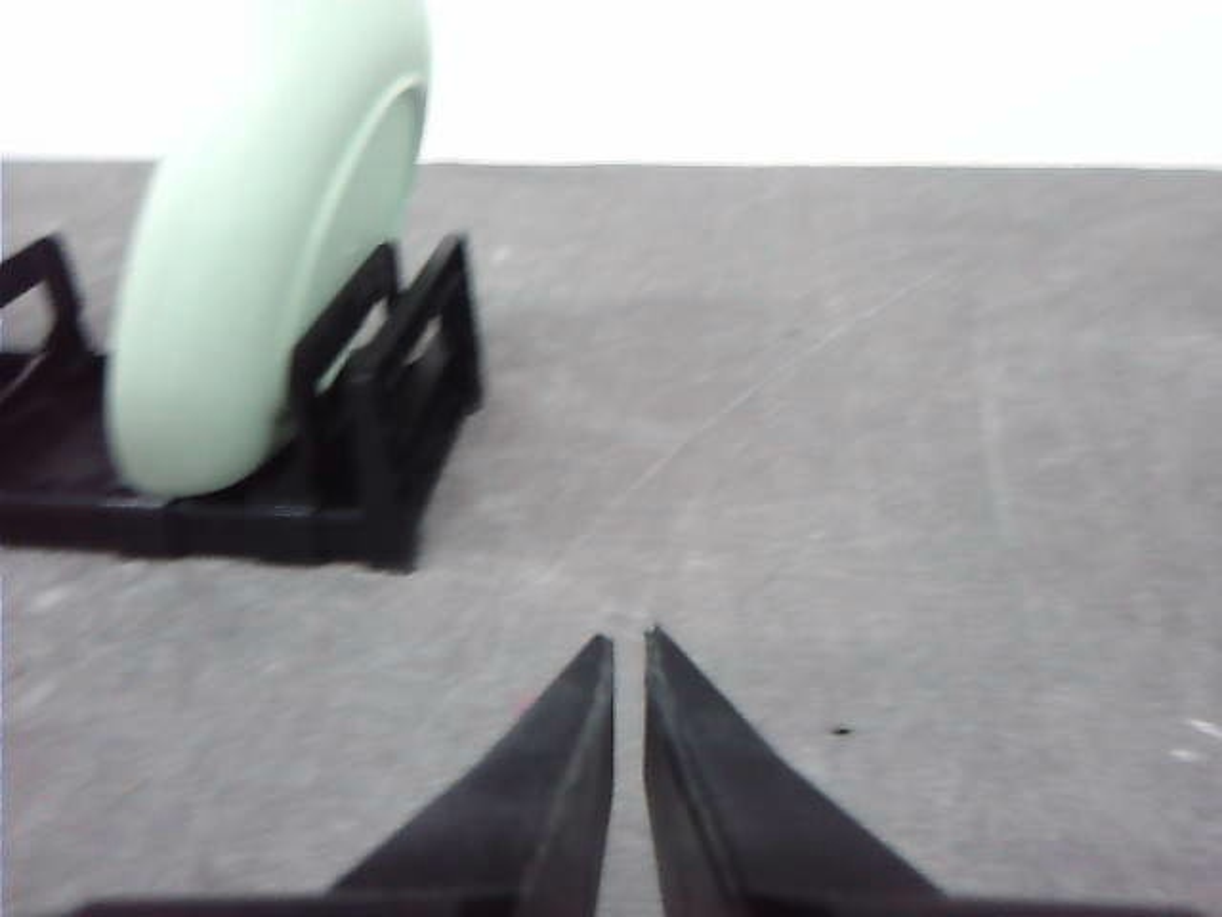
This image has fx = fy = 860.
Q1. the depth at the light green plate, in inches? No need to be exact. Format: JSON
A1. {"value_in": 9}

